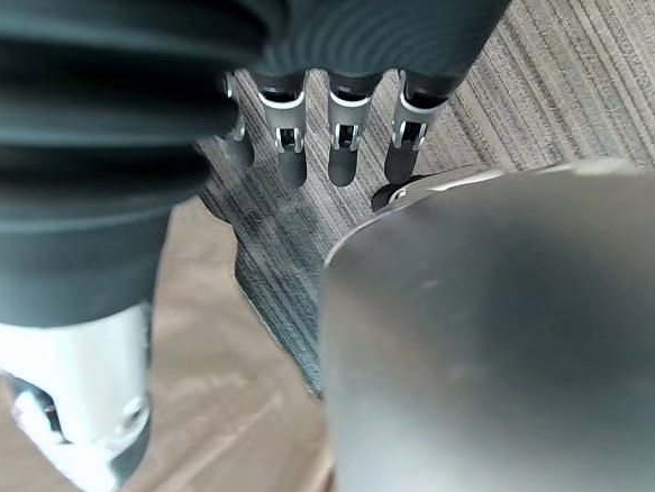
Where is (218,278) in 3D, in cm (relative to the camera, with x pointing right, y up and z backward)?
(-13.8, -4.1, -42.3)

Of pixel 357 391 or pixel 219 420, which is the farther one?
pixel 219 420

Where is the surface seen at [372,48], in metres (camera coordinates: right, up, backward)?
(0.009, 0.039, -0.071)

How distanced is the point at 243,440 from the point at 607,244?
0.336 m

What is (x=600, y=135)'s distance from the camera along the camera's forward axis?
2.026 feet

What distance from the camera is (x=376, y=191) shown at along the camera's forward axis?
59.3 cm

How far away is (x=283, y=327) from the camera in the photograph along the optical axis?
67.9 cm

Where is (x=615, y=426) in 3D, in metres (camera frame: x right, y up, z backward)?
(0.057, -0.036, -0.066)

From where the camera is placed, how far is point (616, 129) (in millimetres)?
613

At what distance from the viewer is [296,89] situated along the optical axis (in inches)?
4.64

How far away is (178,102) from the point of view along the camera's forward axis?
53 mm

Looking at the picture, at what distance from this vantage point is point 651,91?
0.595 metres

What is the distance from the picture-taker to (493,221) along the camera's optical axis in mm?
129

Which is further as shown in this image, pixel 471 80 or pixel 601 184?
pixel 471 80

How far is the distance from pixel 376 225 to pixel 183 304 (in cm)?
27.3

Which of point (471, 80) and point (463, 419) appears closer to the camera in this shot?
point (463, 419)

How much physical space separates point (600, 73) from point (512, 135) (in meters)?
0.164

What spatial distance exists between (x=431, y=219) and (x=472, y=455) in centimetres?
9.6

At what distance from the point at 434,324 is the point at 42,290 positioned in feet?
0.322

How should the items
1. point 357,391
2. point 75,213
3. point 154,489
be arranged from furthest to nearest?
1. point 154,489
2. point 357,391
3. point 75,213

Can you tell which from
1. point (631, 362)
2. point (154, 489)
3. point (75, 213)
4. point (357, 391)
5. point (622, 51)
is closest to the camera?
point (75, 213)

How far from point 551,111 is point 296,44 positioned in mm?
714

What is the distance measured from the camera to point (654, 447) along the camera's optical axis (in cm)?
6.1
